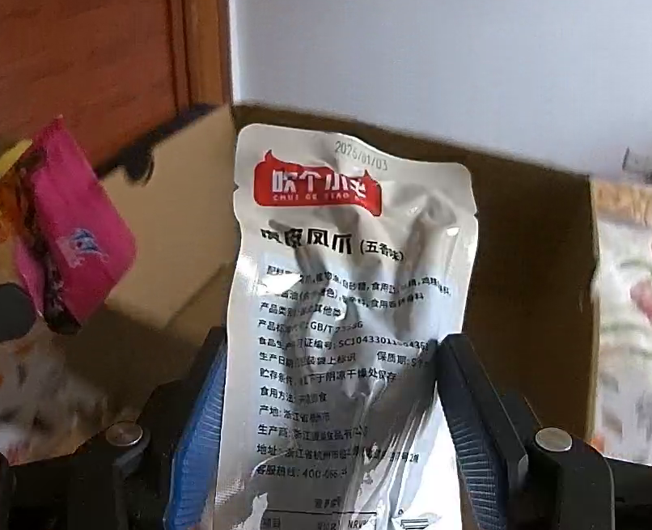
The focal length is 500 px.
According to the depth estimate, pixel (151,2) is 3.2 ft from the camera.
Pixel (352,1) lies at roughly 6.0 ft from the camera.
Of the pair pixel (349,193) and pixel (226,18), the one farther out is pixel (226,18).
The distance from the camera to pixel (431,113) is 6.4 ft.
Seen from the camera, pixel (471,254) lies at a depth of 0.5 ft.
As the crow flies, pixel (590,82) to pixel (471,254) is 6.1 ft.
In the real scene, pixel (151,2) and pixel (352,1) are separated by 3.6 ft, point to point.
